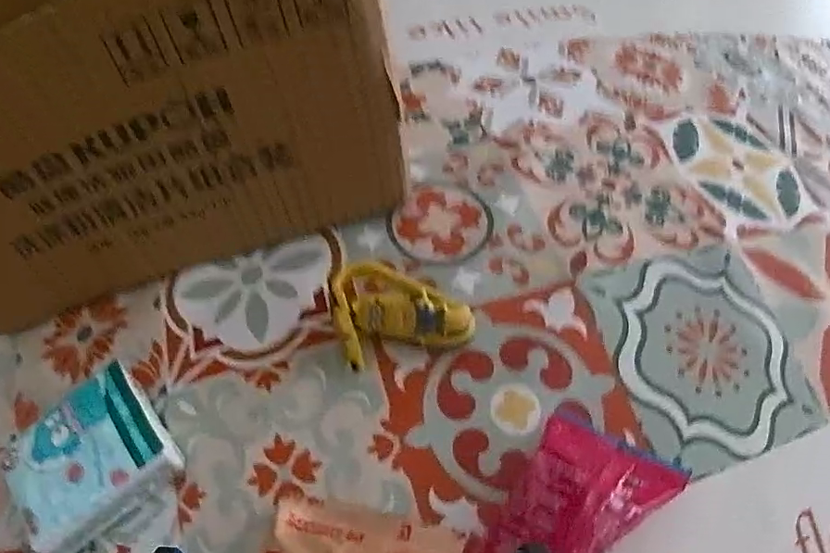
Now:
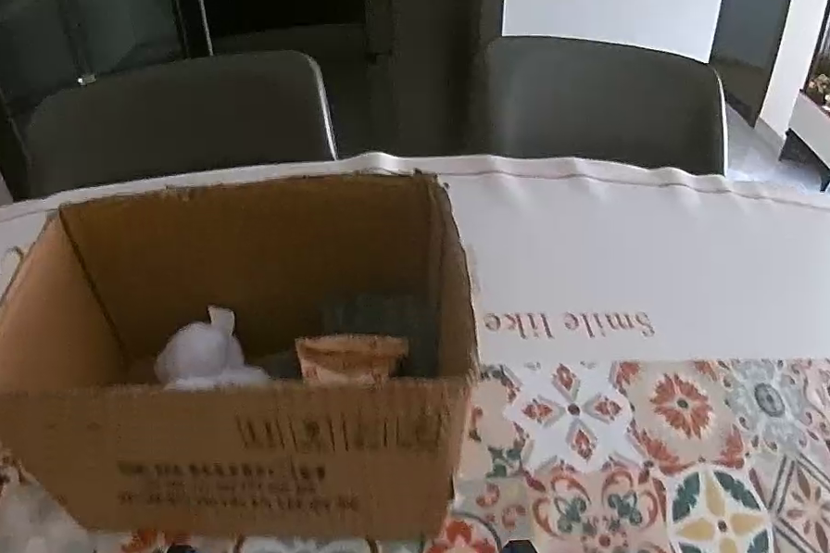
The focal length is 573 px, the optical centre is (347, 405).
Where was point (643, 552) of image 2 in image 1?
[658, 191]
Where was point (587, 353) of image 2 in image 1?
[528, 37]
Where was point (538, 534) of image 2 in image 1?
[526, 185]
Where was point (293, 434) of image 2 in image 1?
[171, 38]
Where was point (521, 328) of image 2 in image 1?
[448, 30]
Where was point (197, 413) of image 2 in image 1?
[57, 45]
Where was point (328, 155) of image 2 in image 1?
out of view
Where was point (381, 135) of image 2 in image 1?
hidden
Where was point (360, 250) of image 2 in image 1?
out of view
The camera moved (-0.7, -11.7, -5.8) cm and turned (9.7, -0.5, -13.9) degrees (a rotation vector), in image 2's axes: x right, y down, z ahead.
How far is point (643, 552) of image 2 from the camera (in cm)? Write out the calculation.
Same point in image 1: (658, 191)
Lens distortion: too large to triangulate
Depth ≈ 31.3 cm
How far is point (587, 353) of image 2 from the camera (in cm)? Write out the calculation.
Same point in image 1: (528, 37)
Lens distortion: too large to triangulate
Depth ≈ 40.6 cm
